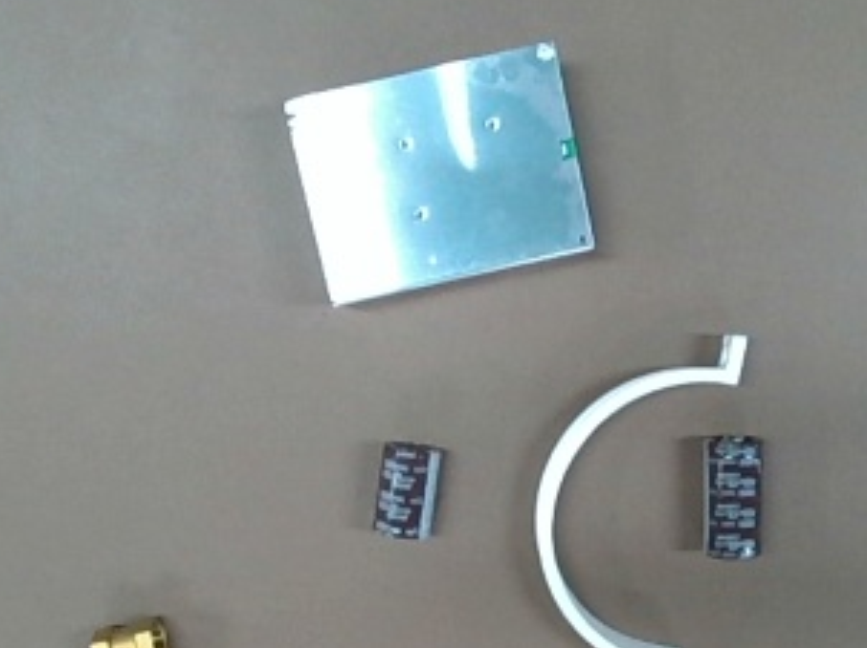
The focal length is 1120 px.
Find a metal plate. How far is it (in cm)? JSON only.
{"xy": [443, 170], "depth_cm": 52.7}
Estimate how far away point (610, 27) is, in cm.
55.3
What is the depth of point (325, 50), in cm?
55.3
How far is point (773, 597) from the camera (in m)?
0.607
